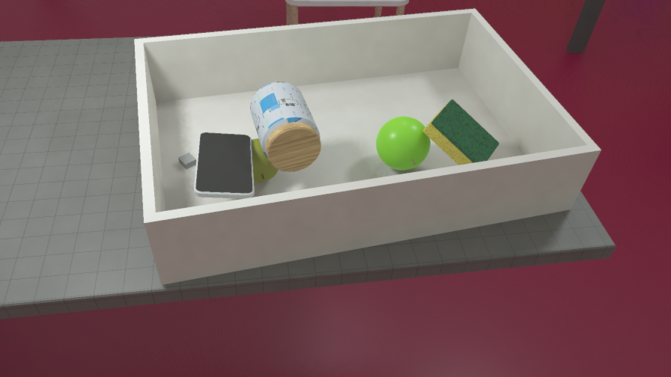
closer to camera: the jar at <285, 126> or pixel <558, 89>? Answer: The nearer one is the jar at <285, 126>.
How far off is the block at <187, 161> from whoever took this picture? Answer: The depth is 867 mm.
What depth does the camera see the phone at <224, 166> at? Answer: It's 747 mm away.
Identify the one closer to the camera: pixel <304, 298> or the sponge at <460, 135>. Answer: Closer: the sponge at <460, 135>
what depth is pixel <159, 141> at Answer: The depth is 911 mm.
